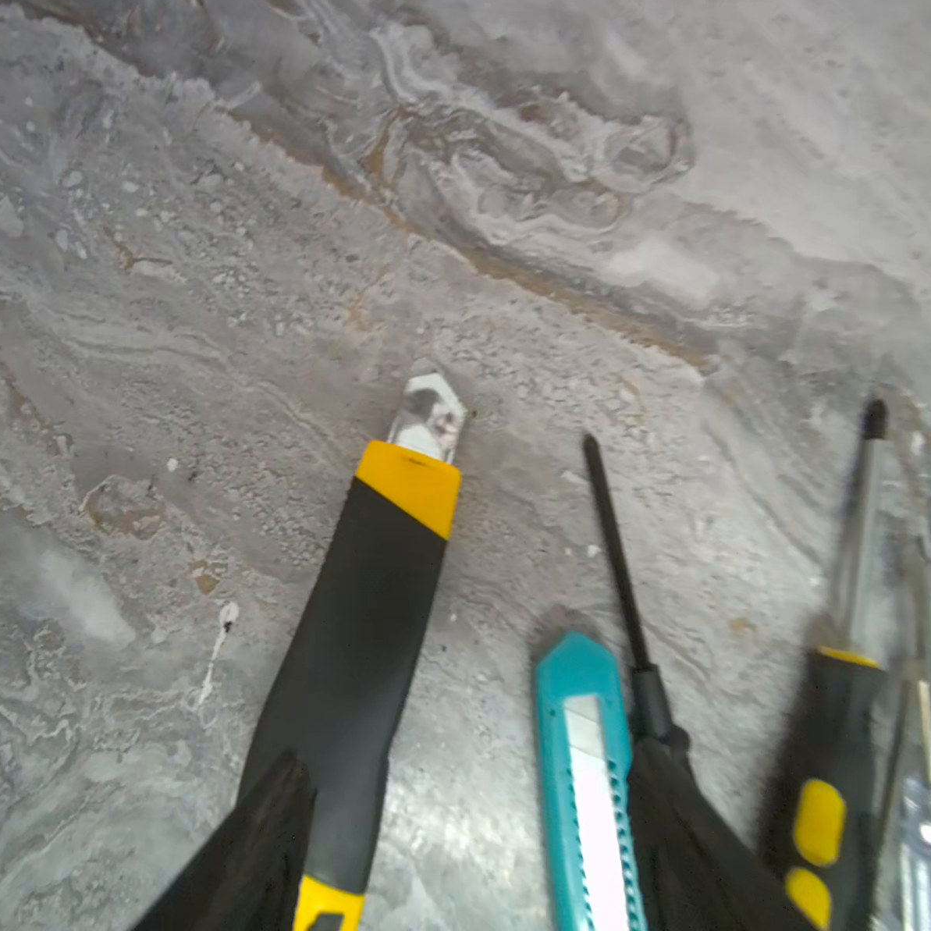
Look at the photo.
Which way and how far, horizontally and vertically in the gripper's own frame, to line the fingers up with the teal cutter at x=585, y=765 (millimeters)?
35 mm right, then 46 mm down
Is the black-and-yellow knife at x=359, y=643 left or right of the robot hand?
left
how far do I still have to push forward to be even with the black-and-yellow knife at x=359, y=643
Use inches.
about 1.8 in
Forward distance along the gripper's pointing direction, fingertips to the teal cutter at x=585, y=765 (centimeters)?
about 3.6 cm
